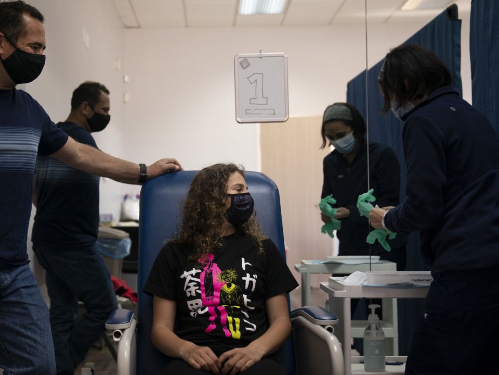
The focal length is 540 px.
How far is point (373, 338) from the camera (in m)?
1.844
